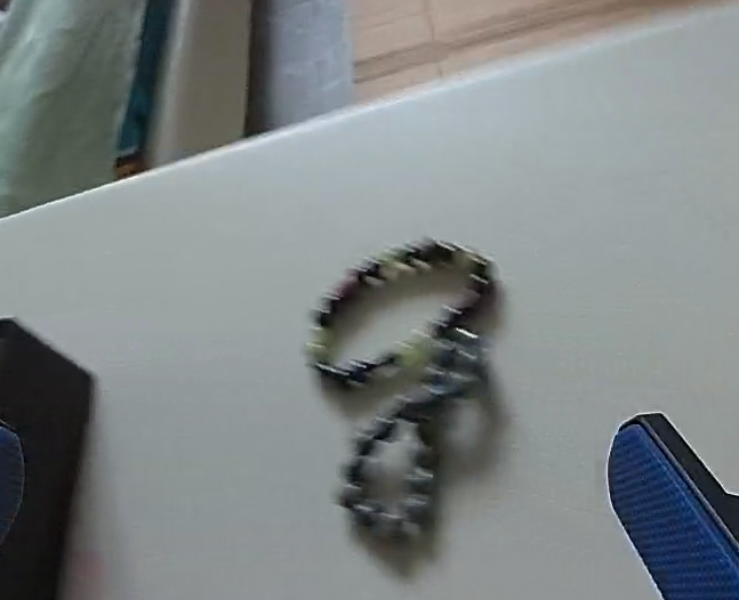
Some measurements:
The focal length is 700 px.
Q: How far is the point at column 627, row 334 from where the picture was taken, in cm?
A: Approx. 23.5 centimeters.
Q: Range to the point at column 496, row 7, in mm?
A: Approx. 968 millimeters.
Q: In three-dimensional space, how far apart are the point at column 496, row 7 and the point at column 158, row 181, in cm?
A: Approx. 77.8 centimeters.
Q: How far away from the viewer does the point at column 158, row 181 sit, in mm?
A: Approx. 353 millimeters.
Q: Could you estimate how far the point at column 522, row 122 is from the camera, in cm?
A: Approx. 29.1 centimeters.
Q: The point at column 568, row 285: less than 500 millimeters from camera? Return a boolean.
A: True
